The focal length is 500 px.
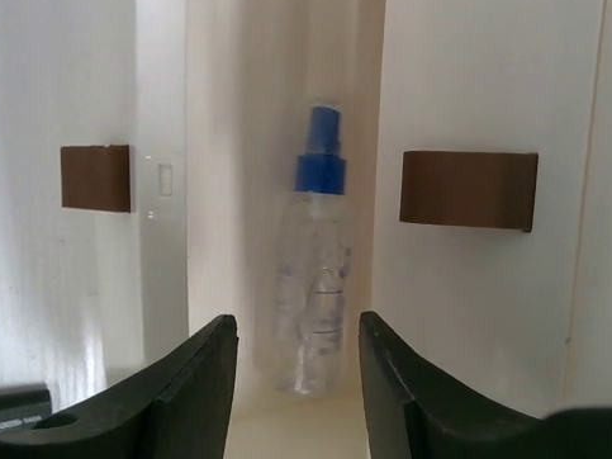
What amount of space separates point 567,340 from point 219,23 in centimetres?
22.1

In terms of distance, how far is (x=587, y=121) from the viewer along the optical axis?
0.117 m

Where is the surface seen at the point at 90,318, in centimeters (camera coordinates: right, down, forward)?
(-12.2, 5.1, 28.2)

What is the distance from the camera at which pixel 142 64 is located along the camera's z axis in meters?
0.135

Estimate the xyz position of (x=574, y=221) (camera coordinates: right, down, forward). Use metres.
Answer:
(0.065, -0.002, 0.120)

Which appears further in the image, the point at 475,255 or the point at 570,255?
the point at 475,255

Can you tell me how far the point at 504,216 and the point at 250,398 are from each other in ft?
0.578

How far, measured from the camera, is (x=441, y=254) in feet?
0.512

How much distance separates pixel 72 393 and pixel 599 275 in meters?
0.273

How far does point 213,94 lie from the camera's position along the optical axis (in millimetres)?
266

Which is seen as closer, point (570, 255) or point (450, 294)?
point (570, 255)

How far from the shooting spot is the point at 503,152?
0.427 ft

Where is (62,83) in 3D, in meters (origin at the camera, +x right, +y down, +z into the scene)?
(-0.126, -0.076, 0.265)

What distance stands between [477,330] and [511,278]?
0.79 inches

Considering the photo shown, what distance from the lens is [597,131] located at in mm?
115

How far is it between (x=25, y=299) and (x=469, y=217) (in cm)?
23.5

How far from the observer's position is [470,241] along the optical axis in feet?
0.480

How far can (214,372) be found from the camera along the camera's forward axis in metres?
0.119

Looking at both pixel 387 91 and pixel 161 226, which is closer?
pixel 161 226

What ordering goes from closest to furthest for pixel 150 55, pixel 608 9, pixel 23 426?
pixel 608 9
pixel 150 55
pixel 23 426

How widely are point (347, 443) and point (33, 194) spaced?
20.1 cm

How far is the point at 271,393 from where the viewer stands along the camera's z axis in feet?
0.832

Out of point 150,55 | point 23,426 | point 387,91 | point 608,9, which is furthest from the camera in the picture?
point 23,426
